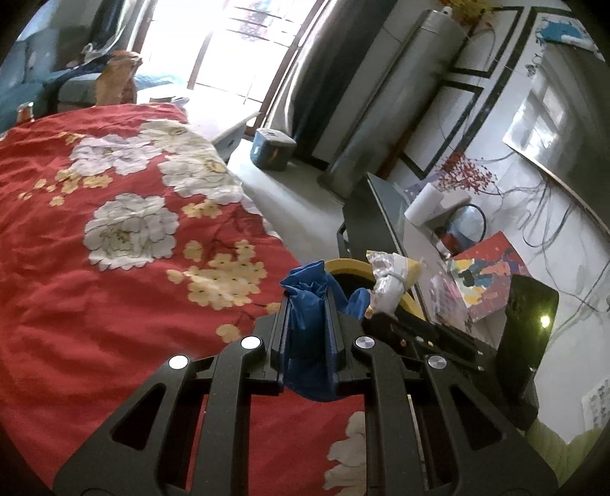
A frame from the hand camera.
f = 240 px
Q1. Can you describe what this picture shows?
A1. A black gripper holds something blue and crumpled in a living space, with a red floral cloth on the left and a large screen on the wall at the right.

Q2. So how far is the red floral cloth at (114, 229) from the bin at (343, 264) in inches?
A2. 14.0 in

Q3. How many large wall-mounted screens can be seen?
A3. There is one large screen on the wall.

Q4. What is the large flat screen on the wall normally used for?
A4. Watching shows and films

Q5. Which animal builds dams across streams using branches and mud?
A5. Beavers build dams across streams using branches and mud.

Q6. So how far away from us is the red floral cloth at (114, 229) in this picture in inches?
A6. 7.1 in

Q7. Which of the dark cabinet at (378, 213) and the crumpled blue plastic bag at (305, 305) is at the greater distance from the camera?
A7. The dark cabinet

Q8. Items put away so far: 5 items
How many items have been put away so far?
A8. 5 items

